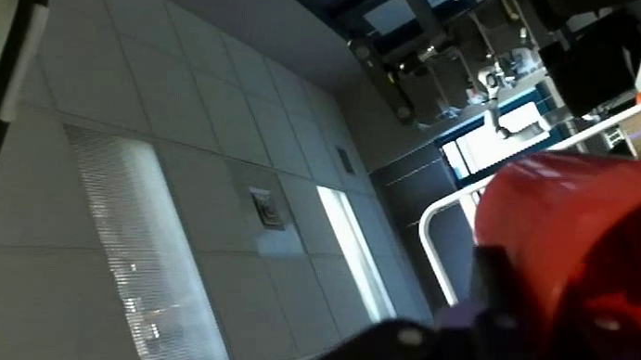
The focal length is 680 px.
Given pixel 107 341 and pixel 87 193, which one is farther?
pixel 87 193

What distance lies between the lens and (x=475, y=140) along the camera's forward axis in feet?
17.98

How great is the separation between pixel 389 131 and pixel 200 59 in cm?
211.9

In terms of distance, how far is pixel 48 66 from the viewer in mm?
2888

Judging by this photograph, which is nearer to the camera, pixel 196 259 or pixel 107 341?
pixel 107 341

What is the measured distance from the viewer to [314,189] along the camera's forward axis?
14.726 ft

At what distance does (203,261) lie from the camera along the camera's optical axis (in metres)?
3.11

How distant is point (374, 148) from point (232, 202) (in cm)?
240.9

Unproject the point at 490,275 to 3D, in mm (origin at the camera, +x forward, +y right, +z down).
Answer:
(148, 38, 21)

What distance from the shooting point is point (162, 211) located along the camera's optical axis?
3.04 metres

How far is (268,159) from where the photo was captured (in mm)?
4129

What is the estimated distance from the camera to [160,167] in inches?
125.21

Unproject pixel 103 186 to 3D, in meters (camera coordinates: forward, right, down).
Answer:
(2.807, -0.859, 0.033)

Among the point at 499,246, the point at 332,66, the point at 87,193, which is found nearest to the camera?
the point at 499,246

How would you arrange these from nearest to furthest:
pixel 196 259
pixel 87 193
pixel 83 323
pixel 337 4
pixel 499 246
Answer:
pixel 499 246 → pixel 83 323 → pixel 87 193 → pixel 196 259 → pixel 337 4

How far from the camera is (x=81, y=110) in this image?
2.92m

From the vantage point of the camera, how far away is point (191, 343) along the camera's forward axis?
2.76m

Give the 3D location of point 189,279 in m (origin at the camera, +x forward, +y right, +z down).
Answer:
(2.956, -0.556, 0.431)

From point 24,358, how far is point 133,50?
1.80 metres

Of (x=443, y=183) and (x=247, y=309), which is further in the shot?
(x=443, y=183)

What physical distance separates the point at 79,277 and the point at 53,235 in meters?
0.17

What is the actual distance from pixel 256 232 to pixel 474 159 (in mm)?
2492

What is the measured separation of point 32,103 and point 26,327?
3.059ft
